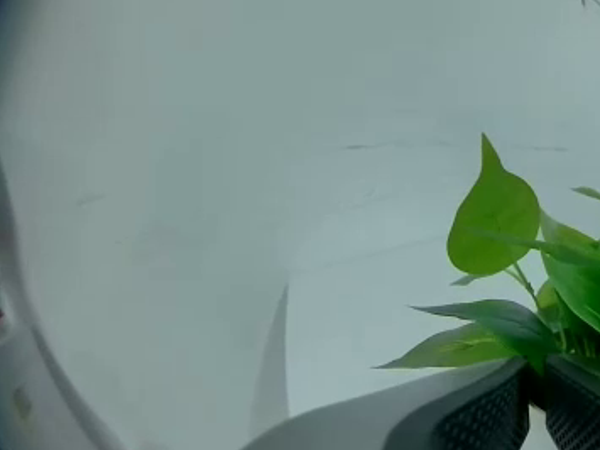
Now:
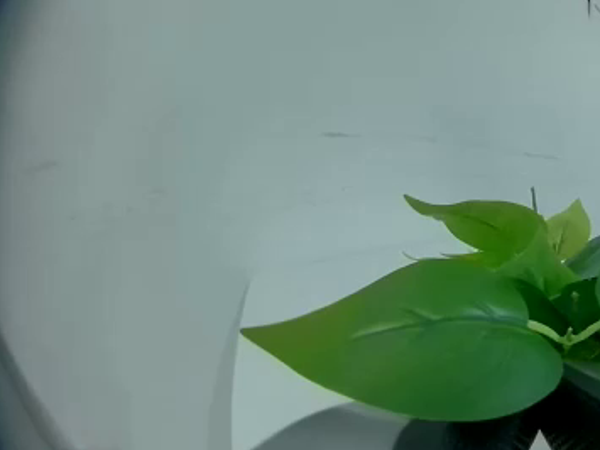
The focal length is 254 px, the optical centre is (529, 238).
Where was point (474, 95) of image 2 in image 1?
[478, 97]
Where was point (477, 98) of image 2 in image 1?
[482, 100]
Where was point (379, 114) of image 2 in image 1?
[393, 124]
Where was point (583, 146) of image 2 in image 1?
[590, 134]
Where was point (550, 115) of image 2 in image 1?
[553, 108]
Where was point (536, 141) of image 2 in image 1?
[542, 134]
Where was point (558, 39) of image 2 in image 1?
[555, 33]
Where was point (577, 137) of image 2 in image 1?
[582, 127]
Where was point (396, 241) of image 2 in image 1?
[419, 237]
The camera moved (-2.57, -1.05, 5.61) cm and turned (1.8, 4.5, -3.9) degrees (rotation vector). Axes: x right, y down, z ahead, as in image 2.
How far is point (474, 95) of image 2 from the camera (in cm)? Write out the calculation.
Match in image 1: (478, 97)
Lens distortion: too large to triangulate
Depth: about 75.5 cm
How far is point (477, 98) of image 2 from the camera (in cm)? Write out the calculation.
Match in image 1: (482, 100)
Lens distortion: too large to triangulate
Depth: about 76.9 cm
